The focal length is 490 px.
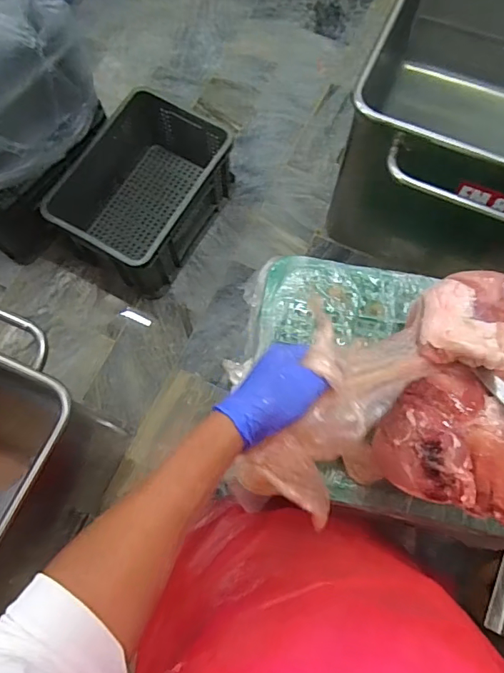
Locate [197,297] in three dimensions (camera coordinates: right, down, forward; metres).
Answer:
(-0.171, -0.122, 1.532)

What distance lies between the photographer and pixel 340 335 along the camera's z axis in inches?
29.03

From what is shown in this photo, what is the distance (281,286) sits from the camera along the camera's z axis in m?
0.76

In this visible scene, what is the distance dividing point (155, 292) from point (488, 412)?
114.3cm

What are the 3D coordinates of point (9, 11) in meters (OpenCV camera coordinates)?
(-0.522, -0.699, 1.054)

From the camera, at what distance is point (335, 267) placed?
0.77 metres

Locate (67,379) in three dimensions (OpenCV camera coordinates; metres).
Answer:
(-0.544, 0.127, 1.444)

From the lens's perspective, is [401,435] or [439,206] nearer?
[401,435]

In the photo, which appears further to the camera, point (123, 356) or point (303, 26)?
point (303, 26)

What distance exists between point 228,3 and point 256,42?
18.8 centimetres

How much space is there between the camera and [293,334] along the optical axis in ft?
2.44

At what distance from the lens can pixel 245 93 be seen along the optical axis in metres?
1.71

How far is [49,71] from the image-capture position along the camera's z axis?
1.08m

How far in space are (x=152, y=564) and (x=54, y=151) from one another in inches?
46.02

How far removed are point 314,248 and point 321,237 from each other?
4.4 centimetres

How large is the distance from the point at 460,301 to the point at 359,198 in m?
0.70

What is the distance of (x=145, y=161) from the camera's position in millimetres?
1611

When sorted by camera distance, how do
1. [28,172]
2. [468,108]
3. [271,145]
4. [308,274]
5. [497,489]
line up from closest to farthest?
[497,489], [308,274], [28,172], [468,108], [271,145]

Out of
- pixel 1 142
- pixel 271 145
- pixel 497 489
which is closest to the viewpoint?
pixel 497 489

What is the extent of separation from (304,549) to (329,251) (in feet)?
3.84

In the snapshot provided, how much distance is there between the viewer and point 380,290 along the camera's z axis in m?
0.76

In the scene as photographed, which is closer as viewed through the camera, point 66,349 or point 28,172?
point 28,172

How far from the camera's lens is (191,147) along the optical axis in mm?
1601
